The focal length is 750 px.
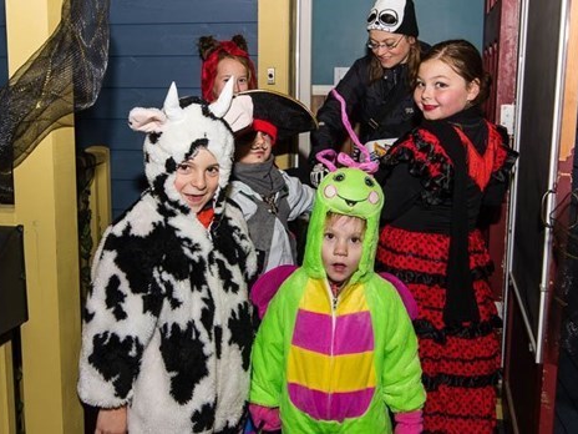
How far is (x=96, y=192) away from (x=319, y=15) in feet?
6.05

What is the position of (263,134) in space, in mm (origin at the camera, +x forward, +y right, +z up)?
(2520, -87, 280)

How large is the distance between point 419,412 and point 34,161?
1.26 metres

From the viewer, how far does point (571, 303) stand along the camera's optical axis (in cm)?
206

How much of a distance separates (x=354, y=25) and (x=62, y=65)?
265 cm

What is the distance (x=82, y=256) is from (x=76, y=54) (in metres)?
1.12

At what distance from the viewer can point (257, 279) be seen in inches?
89.4

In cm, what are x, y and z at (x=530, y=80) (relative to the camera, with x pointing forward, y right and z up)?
(286, 91, 52)

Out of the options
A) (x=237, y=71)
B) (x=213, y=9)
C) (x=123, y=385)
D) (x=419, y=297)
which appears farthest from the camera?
(x=213, y=9)

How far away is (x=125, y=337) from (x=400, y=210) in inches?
39.3

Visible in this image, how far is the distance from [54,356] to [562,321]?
4.75ft

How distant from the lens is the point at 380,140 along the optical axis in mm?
3051

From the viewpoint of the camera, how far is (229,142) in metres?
1.99

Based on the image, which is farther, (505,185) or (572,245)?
(505,185)

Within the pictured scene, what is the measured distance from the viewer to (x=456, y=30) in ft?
14.1

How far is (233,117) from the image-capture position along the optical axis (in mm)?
2036

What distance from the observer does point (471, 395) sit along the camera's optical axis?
2.42 metres

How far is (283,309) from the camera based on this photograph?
2.08m

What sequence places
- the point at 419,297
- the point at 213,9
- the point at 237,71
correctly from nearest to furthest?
the point at 419,297
the point at 237,71
the point at 213,9

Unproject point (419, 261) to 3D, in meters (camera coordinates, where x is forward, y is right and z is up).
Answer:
(2.40, 0.42, -0.14)

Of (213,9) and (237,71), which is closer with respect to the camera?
(237,71)

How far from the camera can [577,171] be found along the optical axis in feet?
10.1

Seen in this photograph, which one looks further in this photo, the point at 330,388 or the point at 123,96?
the point at 123,96
